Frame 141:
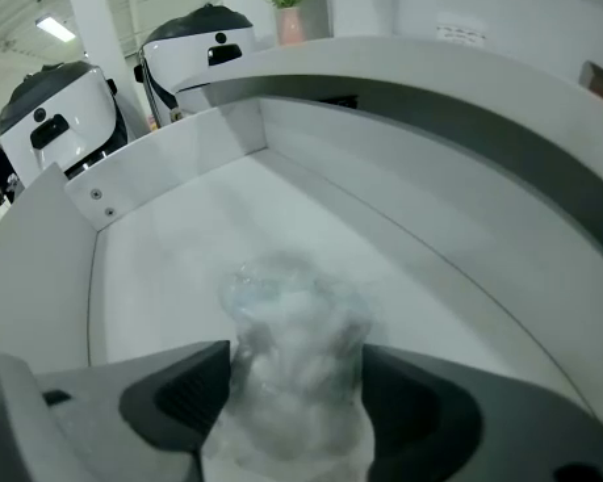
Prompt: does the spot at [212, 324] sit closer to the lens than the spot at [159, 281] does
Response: yes

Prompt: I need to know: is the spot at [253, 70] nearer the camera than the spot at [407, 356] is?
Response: no

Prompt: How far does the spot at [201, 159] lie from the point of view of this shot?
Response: ~25 centimeters

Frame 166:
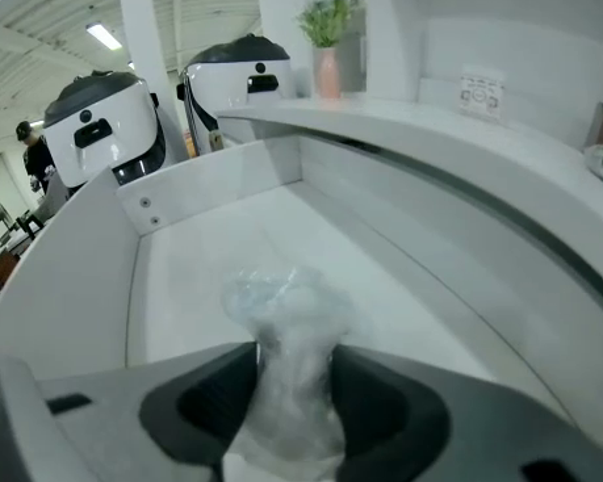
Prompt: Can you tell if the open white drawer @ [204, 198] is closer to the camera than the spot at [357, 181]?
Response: no

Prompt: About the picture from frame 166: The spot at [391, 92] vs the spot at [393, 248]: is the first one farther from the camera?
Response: yes

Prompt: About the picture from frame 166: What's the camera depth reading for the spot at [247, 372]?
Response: ~9 centimeters

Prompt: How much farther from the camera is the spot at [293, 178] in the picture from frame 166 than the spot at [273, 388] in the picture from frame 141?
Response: 25 centimeters

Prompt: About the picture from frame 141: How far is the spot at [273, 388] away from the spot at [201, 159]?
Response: ~28 centimeters

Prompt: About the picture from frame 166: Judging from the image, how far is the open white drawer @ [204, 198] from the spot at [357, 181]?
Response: ~22 centimeters

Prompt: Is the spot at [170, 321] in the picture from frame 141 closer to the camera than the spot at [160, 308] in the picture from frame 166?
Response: yes

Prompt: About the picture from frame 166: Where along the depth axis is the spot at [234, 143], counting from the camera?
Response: ~44 centimeters

